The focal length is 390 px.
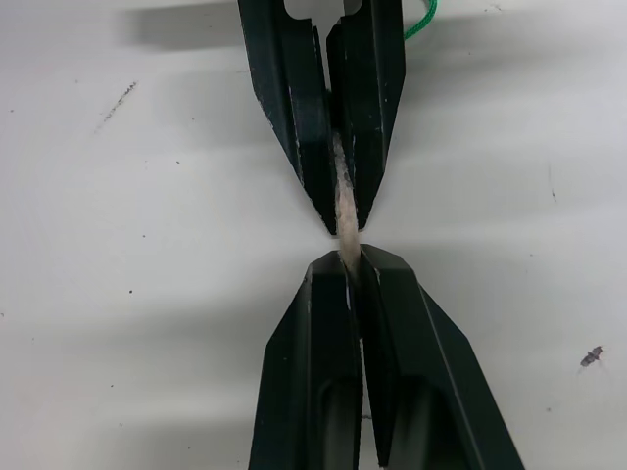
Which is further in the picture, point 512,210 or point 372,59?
point 512,210

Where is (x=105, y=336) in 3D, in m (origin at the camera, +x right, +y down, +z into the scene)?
(-0.054, 0.027, 0.099)

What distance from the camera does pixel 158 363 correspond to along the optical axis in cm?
9.8

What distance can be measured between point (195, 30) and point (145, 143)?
1.64 inches

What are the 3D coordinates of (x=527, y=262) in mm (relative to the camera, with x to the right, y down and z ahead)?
(59, 9, 105)

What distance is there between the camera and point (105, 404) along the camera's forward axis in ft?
0.31

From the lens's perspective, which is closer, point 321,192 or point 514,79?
point 321,192

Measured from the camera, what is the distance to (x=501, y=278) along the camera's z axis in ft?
0.34

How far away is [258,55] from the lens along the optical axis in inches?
3.32

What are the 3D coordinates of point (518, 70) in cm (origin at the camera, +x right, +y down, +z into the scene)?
(6.6, -5.1, 12.2)

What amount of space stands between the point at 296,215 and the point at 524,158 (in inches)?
2.77

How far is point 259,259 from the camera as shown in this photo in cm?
10.3

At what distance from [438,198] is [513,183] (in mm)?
24

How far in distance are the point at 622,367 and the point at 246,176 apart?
113 mm

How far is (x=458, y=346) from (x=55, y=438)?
0.10m

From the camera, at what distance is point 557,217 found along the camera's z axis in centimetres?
10.9

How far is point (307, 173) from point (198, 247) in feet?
0.12

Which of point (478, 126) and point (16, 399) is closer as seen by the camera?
point (16, 399)

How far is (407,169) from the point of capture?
0.11 meters

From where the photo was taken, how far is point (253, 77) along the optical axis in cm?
8.7

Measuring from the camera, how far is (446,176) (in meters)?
0.11
